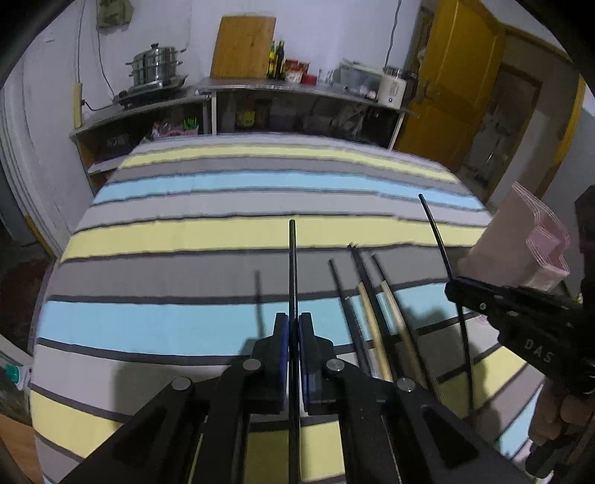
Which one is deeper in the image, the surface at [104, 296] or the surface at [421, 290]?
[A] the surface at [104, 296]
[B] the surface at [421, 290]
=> B
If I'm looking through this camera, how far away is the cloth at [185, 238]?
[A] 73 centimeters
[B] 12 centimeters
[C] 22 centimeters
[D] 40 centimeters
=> C
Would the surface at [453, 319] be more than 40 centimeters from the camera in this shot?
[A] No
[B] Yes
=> A
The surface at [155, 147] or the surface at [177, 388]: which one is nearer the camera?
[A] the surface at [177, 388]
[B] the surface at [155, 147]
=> A
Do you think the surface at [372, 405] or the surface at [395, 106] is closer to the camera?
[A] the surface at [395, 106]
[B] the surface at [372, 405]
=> B
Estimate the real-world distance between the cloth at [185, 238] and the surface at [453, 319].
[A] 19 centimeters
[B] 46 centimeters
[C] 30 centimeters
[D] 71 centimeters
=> C
